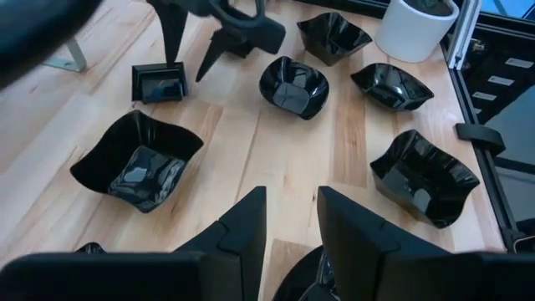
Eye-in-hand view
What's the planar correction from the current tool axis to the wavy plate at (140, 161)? Move 14.4 cm to the left and 4.7 cm down.
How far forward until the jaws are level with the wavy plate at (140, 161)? 16.1 cm in the pointing direction.
